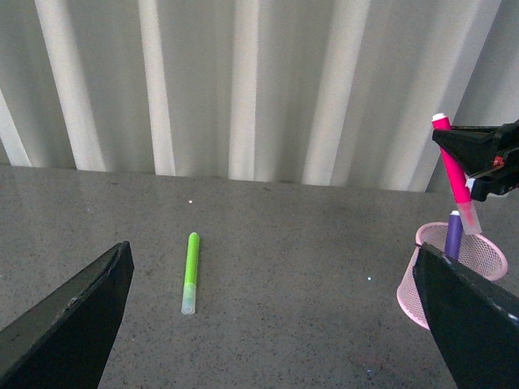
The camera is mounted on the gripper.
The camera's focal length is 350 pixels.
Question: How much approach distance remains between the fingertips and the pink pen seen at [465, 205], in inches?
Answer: 8.8 inches

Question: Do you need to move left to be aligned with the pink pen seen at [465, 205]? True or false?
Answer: False

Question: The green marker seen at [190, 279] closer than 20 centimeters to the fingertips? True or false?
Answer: False

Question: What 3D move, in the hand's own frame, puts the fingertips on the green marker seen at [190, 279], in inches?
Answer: 2.7 inches to the left, 10.2 inches down, 9.8 inches forward

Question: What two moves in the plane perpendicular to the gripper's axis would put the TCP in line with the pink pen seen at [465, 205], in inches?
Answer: 9.0 inches to the right, 5.1 inches down

